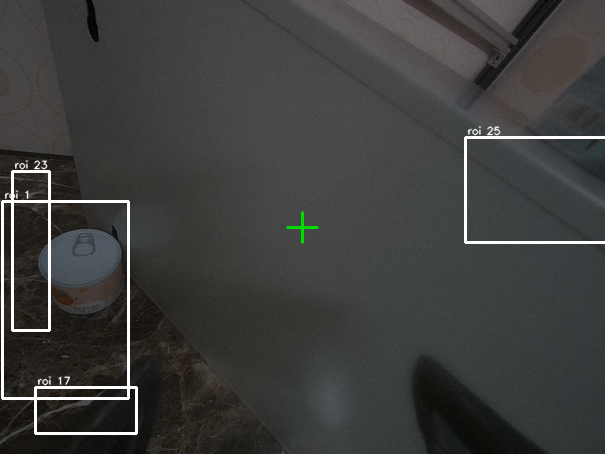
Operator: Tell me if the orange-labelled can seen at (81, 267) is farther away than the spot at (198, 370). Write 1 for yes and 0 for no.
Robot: 0
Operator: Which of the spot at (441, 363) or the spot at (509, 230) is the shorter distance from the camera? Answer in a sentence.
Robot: The spot at (509, 230) is in front.
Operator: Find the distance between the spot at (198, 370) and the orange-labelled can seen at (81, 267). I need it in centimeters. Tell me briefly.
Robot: 18 centimetres
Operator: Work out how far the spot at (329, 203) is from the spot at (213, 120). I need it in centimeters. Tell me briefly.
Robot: roughly 9 centimetres
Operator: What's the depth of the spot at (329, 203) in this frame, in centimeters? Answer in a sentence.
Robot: I'd say 13 centimetres.
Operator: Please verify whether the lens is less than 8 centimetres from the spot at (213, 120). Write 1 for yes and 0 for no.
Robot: 0
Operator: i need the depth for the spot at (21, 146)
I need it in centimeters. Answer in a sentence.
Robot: The camera is 40 centimetres from the spot at (21, 146).
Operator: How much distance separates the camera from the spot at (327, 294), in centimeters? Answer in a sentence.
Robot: The camera is 17 centimetres from the spot at (327, 294).
